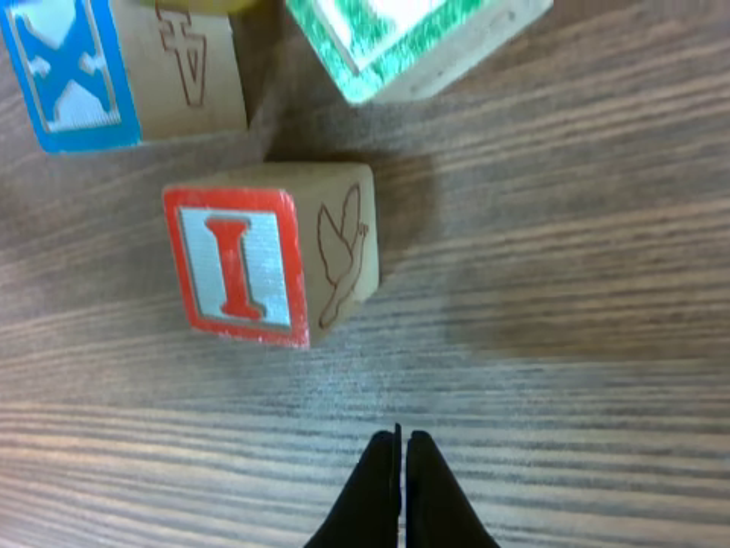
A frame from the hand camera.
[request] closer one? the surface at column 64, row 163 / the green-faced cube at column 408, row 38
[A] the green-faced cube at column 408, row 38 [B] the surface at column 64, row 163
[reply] A
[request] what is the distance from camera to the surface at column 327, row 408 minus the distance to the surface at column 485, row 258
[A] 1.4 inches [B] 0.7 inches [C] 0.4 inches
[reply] A
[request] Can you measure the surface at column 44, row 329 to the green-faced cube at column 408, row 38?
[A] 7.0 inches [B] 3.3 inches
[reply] A
